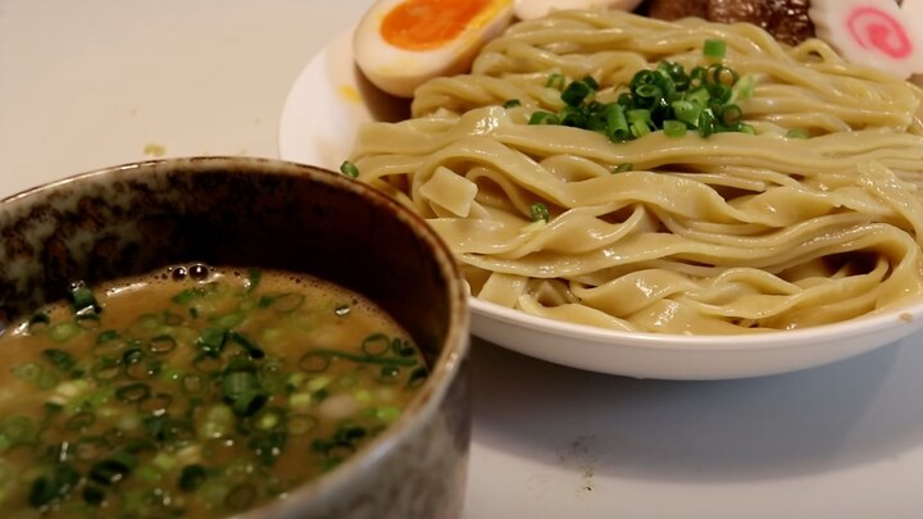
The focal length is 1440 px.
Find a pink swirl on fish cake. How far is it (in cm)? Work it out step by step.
Pixel: (878, 32)
Endpoints: (849, 13), (912, 53)
Apparent size = √((912 − 849)² + (53 − 13)²) = 75 px
Real size ≈ 2.4 cm
Depth = focal length × real size ÷ apparent size = 1440 × 2.4 ÷ 75 = 46.1 cm
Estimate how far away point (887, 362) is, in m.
0.39
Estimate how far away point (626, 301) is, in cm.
38.3
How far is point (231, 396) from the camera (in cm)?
31.4
